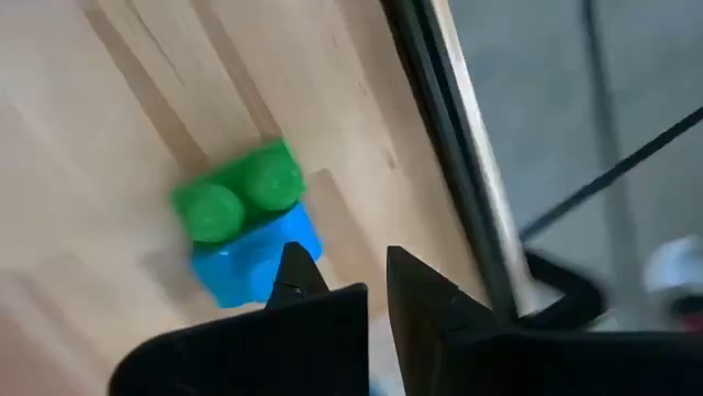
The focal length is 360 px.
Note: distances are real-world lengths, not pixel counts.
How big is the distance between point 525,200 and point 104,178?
59.11 inches

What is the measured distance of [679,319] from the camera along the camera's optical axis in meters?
2.074

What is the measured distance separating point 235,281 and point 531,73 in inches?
56.78

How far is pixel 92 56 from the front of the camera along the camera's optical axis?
0.527 feet

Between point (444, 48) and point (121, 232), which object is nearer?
point (121, 232)

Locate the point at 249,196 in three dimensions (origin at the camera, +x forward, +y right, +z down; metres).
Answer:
(0.168, -0.051, -0.001)

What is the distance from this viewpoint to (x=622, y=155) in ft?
5.385

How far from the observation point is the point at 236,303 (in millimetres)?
173

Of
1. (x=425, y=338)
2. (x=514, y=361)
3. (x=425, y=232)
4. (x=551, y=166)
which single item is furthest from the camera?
(x=551, y=166)

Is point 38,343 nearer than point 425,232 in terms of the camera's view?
Yes

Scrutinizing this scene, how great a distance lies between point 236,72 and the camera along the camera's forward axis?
18.5 centimetres

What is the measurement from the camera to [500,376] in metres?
0.042

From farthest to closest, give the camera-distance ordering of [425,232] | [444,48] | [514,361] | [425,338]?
[425,232]
[444,48]
[425,338]
[514,361]

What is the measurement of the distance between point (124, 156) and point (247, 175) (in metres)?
0.063

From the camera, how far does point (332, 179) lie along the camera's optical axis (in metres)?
0.217

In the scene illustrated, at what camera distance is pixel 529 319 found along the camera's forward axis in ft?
0.956

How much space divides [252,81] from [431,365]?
0.552 ft

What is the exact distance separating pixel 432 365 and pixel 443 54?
19.0cm

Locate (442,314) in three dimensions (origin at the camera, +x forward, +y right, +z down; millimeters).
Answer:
(66, 16, 22)

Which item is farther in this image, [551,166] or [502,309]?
[551,166]

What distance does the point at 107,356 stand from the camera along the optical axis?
7.42 inches

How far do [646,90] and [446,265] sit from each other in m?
1.933

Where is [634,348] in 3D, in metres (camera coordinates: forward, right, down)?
(0.036, 0.028, 0.015)
